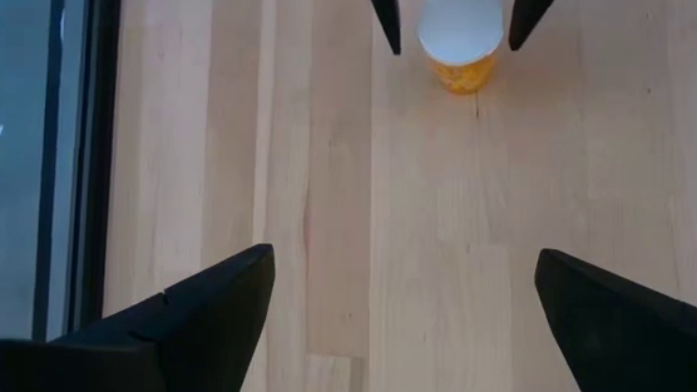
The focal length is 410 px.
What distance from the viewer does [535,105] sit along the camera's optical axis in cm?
25.9

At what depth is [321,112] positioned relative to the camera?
0.309 meters

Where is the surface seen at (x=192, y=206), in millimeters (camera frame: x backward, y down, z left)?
(-340, 8, 128)

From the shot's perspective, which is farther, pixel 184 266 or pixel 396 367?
pixel 184 266

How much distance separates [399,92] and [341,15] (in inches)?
3.10

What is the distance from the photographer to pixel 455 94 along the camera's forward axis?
277 mm

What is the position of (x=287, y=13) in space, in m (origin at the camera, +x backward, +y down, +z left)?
(-0.327, -0.146, 0.048)

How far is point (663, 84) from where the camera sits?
23.5cm

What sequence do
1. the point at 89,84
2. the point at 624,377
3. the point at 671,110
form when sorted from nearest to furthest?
the point at 624,377 → the point at 671,110 → the point at 89,84

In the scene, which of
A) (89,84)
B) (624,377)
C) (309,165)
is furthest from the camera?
(89,84)

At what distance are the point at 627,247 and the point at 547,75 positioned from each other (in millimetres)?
119

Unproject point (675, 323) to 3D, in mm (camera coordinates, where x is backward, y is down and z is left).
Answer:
(-62, 21, -53)

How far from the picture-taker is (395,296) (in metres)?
0.279

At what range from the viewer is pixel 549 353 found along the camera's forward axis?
0.800ft

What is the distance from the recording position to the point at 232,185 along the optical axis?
0.329m

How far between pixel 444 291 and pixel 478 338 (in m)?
0.037

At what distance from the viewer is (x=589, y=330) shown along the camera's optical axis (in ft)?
0.266

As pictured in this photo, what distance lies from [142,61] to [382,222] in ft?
0.870

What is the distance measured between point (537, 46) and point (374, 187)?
5.68 inches

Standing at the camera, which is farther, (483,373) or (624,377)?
(483,373)

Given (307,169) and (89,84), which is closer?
(307,169)

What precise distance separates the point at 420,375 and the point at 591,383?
204 millimetres

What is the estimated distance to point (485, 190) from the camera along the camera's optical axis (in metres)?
0.265
